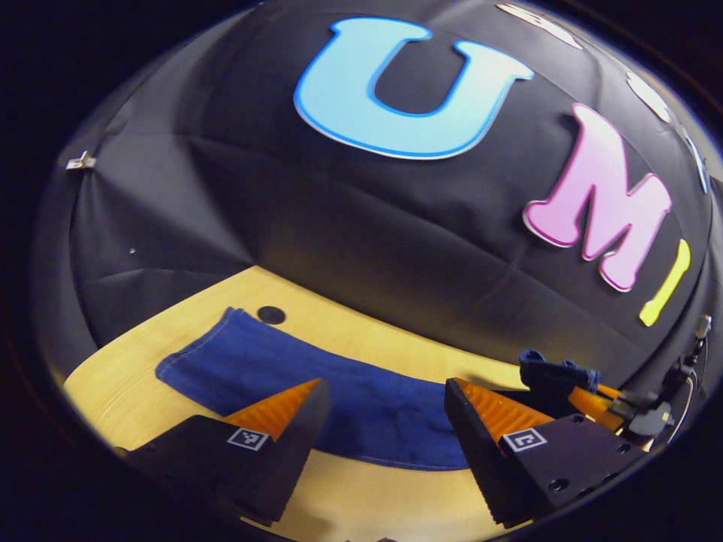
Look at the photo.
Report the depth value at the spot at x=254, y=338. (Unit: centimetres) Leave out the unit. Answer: 33.7
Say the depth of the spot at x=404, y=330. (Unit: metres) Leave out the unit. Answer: 0.484
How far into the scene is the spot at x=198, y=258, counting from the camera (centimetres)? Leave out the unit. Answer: 45.4
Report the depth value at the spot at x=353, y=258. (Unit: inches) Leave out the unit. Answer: 16.3
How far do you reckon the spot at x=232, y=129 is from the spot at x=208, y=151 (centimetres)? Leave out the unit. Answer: 7.7
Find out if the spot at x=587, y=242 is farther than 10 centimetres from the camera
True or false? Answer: true
